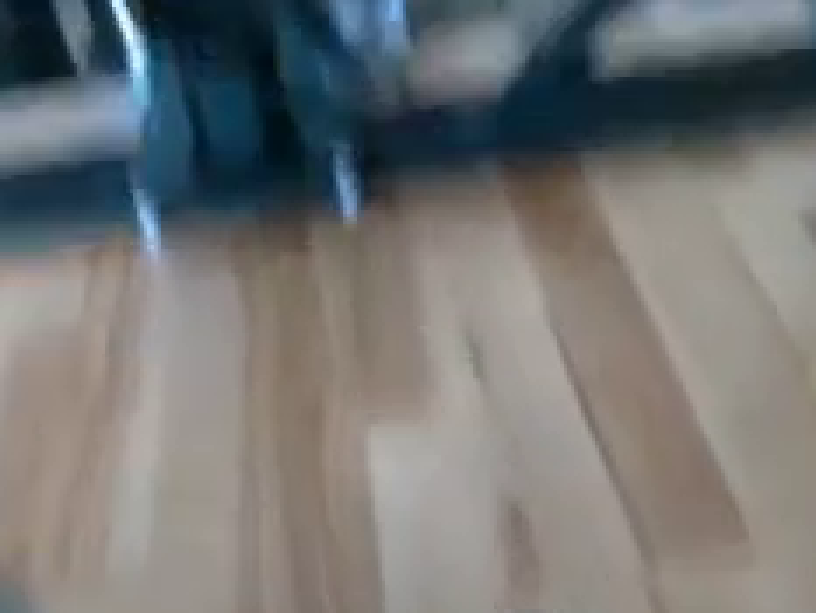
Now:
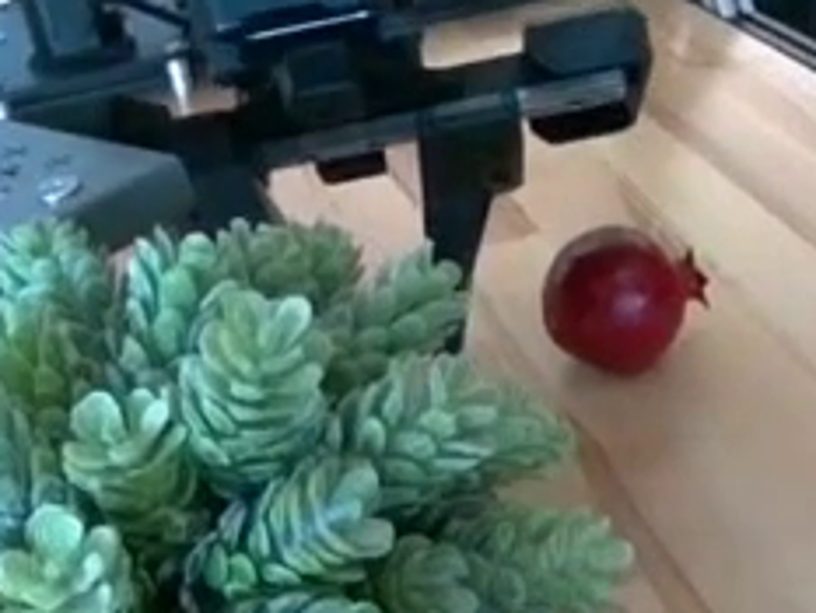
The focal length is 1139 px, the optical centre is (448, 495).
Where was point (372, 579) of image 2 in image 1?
out of view
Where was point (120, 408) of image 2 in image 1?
out of view
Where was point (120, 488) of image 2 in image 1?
out of view
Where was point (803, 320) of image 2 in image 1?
out of view
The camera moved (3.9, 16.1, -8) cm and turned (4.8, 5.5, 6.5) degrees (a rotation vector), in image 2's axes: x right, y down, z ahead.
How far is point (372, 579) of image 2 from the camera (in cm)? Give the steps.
Same point in image 1: out of view, so can't triangulate
Depth by eye ≈ 17.4 cm
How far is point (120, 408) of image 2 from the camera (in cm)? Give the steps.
Same point in image 1: out of view, so can't triangulate
Depth by eye ≈ 17.0 cm
